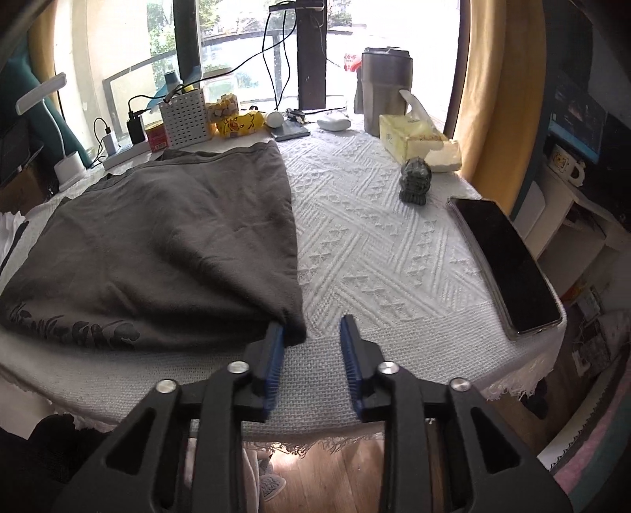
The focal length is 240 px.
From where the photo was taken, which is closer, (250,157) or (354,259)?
(354,259)

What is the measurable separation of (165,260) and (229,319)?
10.0 centimetres

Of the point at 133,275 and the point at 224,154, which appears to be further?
the point at 224,154

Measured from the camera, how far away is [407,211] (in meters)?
0.23

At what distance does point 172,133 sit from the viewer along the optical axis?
0.39m

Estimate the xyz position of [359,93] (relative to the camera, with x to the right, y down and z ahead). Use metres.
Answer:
(0.086, -0.298, 0.361)

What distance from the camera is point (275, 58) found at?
4.689 ft

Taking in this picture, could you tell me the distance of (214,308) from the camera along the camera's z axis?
13.8 cm

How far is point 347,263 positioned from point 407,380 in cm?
12.4

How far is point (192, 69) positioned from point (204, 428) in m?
0.72

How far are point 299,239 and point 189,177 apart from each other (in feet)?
0.61

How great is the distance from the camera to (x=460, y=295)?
16.0 cm

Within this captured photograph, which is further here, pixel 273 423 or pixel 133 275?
pixel 133 275

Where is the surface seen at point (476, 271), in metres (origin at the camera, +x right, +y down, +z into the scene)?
(0.140, 0.011, 0.174)

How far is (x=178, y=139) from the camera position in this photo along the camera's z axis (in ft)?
1.32

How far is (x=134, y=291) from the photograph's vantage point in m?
0.17

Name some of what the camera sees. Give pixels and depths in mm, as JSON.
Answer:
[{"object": "folded brown T-shirt", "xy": [158, 244], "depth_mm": 197}]

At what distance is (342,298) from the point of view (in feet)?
0.55
